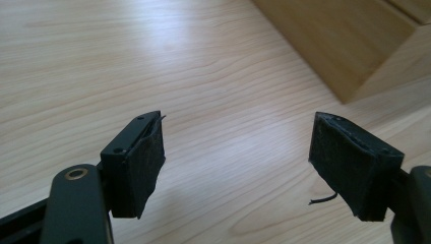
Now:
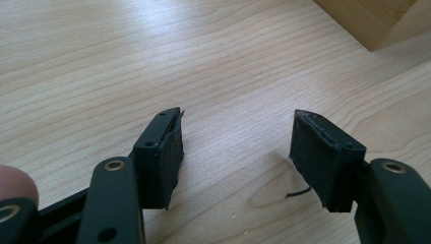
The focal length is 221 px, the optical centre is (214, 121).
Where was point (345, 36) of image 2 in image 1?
[323, 89]
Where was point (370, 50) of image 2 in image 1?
[342, 103]
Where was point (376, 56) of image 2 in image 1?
[347, 109]
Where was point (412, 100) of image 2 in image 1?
hidden
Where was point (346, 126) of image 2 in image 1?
hidden
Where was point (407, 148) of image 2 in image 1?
hidden
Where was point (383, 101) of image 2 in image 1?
hidden
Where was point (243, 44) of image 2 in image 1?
[237, 93]
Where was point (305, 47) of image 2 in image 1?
[288, 98]
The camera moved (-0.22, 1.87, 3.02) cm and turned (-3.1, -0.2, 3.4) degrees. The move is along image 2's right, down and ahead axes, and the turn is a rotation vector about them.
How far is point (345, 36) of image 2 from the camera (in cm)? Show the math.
In image 1: (323, 89)
Lens distortion: small
Without the rotation = (323, 89) rotated by (3.1, 0.2, -3.4) degrees = (323, 70)
Disparity in y = 70 - 36 = 34 px
Pixels from centre = 70 - 121 = -51 px
Depth = (focal length × move down - pixels from centre × move ahead) / disparity = (221 × 1.87 - (-51) × 3.02) / 34 = (413.27 - (-154.02)) / 34 = 567.29 / 34 = 16.7 cm
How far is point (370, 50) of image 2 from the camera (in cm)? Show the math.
In image 1: (342, 103)
Lens distortion: small
Without the rotation = (342, 103) rotated by (3.1, 0.2, -3.4) degrees = (342, 83)
Disparity in y = 83 - 50 = 33 px
Pixels from centre = 83 - 121 = -38 px
Depth = (focal length × move down - pixels from centre × move ahead) / disparity = (221 × 1.87 - (-38) × 3.02) / 33 = (413.27 - (-114.76)) / 33 = 528.03 / 33 = 16.0 cm
